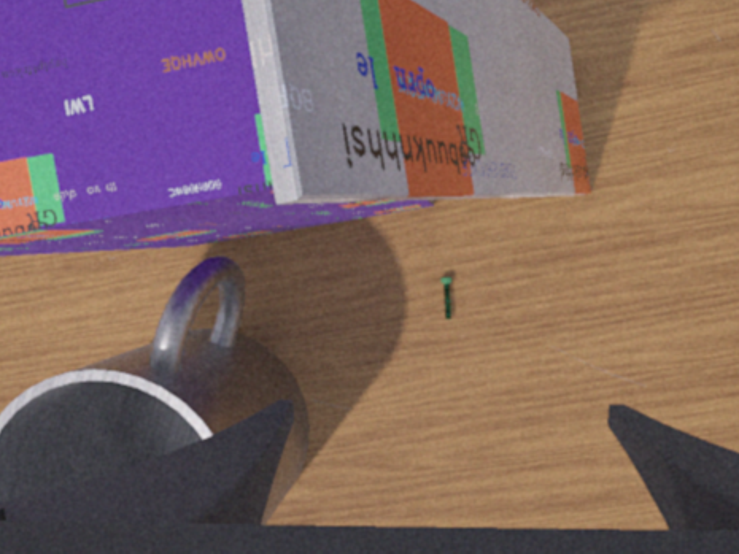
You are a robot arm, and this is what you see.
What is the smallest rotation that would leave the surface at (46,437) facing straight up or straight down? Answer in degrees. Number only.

90

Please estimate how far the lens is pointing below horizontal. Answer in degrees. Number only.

80

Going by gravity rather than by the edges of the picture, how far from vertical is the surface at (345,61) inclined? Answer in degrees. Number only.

21

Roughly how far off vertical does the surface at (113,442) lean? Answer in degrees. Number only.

1

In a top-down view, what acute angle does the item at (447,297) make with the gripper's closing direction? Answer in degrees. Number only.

86

